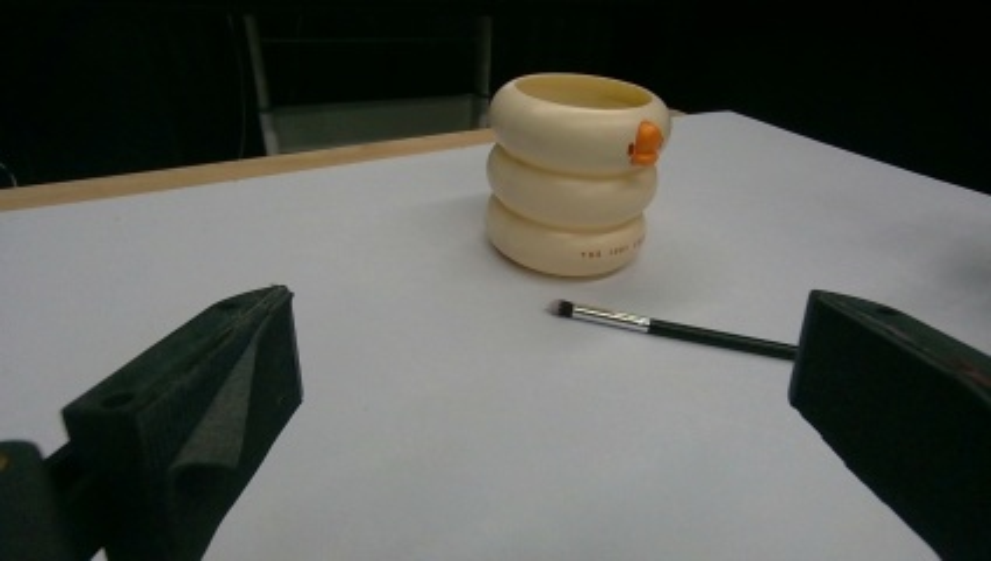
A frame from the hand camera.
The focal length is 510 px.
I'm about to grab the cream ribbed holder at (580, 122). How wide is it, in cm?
around 9.5 centimetres

